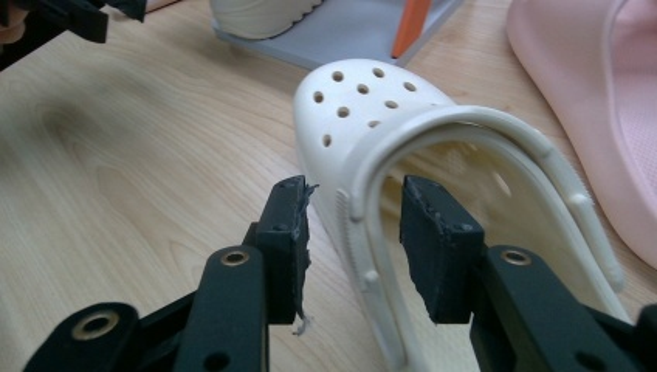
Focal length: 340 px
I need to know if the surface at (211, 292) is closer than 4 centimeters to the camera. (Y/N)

N.

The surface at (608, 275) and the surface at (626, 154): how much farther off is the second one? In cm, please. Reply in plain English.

Behind the surface at (608, 275), at a greater camera distance, sits the surface at (626, 154), by 5.5 centimeters.

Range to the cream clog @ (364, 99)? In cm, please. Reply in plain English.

By my estimate, the cream clog @ (364, 99) is 18.4 centimeters from the camera.

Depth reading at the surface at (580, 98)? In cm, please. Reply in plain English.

Relative to the camera, the surface at (580, 98) sits at a depth of 20.2 centimeters.

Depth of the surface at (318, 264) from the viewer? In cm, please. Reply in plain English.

By my estimate, the surface at (318, 264) is 20.8 centimeters from the camera.

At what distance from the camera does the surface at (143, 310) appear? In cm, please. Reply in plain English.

By my estimate, the surface at (143, 310) is 21.6 centimeters from the camera.

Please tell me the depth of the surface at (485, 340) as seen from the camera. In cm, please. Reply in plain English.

Seen from the camera, the surface at (485, 340) lies at a depth of 6.8 centimeters.

